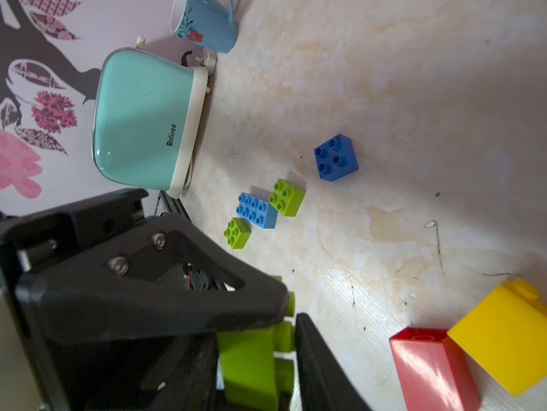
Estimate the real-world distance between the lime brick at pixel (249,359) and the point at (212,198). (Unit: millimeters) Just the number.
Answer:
380
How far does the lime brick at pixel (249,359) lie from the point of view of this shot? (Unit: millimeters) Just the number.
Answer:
80
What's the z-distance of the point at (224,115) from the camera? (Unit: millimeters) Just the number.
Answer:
426
